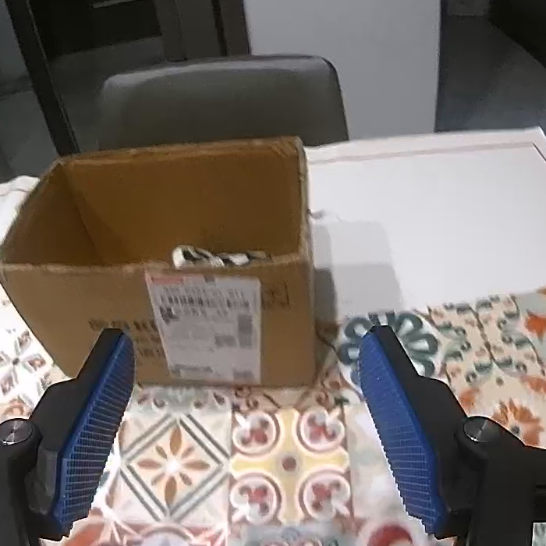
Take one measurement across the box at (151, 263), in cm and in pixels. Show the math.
Physical size: about 20.0 cm
Edges: (145, 148), (159, 383)
Size in the image = sqrt((159 - 145)^2 + (383 - 148)^2) = 235 px
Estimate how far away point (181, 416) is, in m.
0.368
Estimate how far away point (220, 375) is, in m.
0.364
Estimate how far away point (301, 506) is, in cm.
29.4
